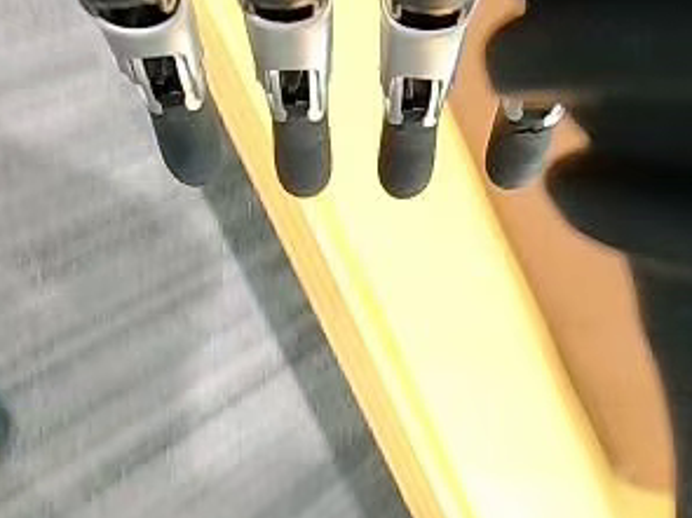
- the point at (259,472) depth estimate: 23.9 inches
- nearer of the point at (263,385) and the point at (418,460): the point at (418,460)
- Distance (the point at (259,472), the point at (418,460)): 7.4 inches
- distance from camera to the point at (268,357): 24.8 inches
